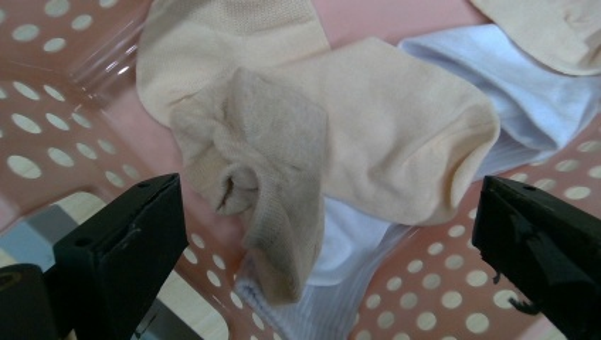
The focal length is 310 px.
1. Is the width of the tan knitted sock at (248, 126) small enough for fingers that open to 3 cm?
nope
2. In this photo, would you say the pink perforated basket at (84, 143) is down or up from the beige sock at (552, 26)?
down
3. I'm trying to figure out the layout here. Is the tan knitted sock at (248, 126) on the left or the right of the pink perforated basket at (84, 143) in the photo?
right
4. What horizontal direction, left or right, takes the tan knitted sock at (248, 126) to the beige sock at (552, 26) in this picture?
right
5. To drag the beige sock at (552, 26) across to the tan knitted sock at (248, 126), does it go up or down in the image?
down
